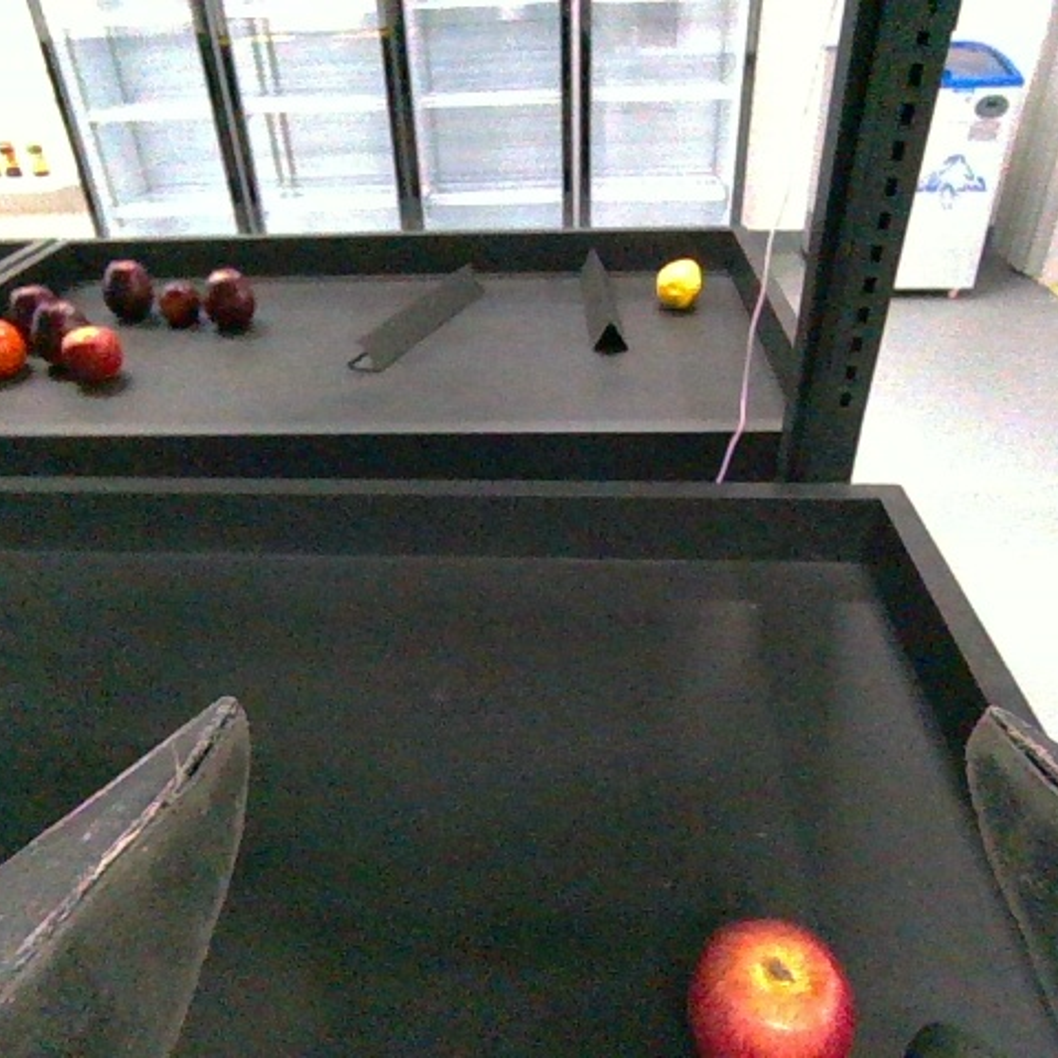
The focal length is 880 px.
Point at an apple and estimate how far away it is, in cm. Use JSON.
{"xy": [772, 995], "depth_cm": 41.4}
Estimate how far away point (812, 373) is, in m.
0.767
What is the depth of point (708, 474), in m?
0.897
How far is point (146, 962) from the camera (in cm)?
7.9
